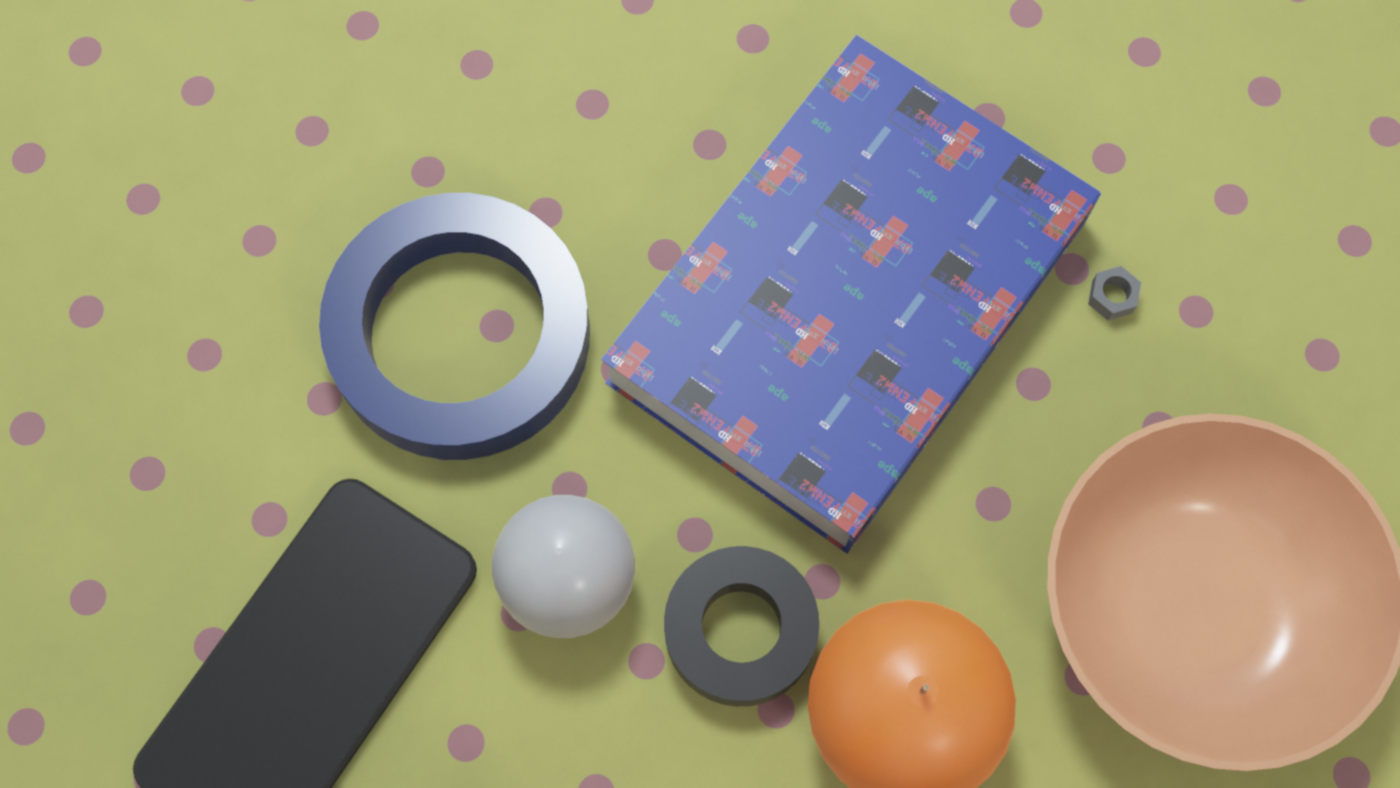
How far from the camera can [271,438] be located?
75.2 cm

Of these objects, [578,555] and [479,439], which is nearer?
[578,555]

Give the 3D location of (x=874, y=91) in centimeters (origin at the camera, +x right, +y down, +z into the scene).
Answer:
(7.5, -13.0, 76.4)

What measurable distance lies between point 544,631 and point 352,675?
0.08 metres

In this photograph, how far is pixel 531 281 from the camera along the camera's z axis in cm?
76.8

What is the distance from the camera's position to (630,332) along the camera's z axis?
732 millimetres

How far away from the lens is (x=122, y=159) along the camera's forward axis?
790 mm

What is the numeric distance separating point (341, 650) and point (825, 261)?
9.99 inches

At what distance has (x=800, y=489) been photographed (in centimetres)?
71.2

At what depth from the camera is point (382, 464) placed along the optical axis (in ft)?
2.46

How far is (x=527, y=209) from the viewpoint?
78.3cm

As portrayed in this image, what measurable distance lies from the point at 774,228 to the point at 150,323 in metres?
0.27

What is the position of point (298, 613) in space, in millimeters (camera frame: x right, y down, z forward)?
(-163, 89, 722)

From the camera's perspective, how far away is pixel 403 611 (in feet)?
2.37

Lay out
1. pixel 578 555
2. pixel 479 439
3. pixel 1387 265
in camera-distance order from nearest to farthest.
pixel 578 555, pixel 479 439, pixel 1387 265

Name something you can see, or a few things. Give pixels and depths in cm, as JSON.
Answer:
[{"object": "book", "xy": [849, 291], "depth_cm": 73.7}]

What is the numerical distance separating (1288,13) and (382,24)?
1.354 feet

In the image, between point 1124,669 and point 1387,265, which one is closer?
point 1124,669
